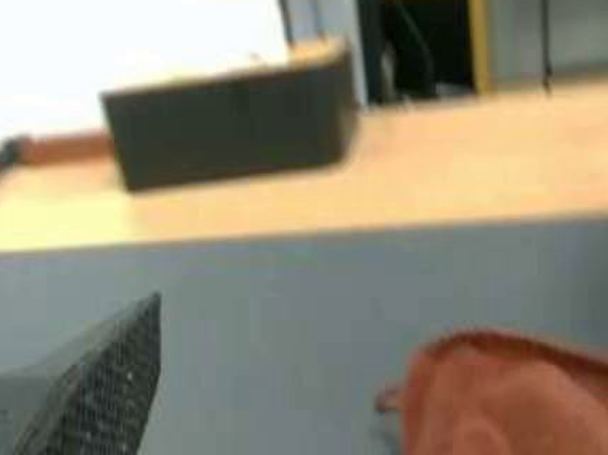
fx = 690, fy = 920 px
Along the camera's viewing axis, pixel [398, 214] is 0.528 metres out.
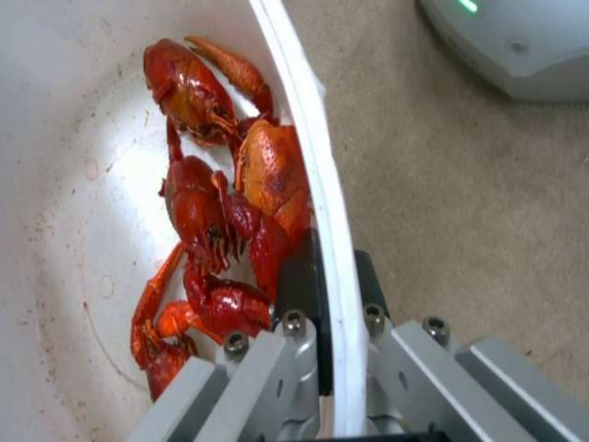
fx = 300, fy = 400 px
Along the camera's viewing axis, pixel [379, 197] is 0.688 metres out.
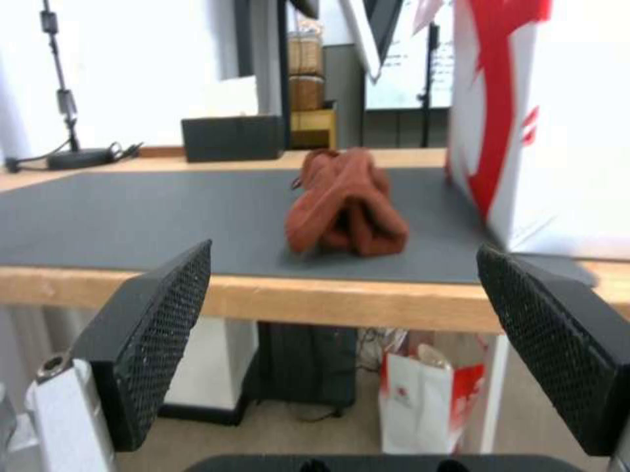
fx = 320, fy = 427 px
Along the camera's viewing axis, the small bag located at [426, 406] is 0.892 metres out.
